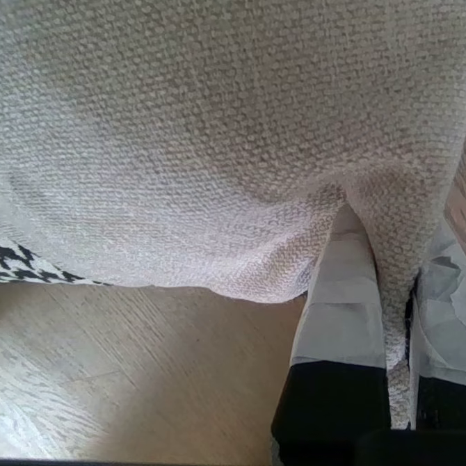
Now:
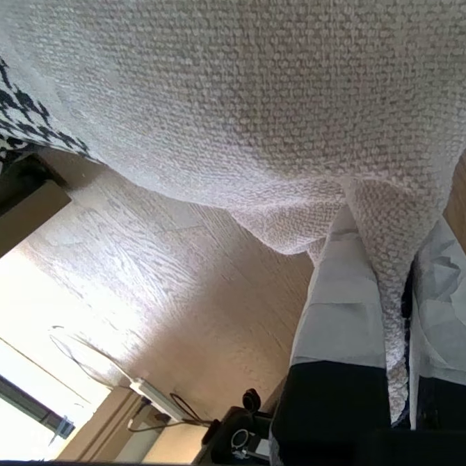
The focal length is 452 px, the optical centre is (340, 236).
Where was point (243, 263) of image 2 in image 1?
[167, 409]
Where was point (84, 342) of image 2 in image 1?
out of view
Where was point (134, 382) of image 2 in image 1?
out of view
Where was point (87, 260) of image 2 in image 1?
out of view
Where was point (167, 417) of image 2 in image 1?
out of view
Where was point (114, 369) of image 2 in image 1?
out of view
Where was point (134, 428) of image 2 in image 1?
out of view
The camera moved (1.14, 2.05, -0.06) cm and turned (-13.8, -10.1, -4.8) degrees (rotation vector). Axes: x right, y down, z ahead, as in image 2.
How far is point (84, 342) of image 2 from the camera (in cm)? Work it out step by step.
Same point in image 1: out of view, so can't triangulate
Depth by eye ≈ 147.7 cm
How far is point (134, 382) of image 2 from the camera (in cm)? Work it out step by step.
Same point in image 1: out of view, so can't triangulate
Depth by eye ≈ 149.1 cm
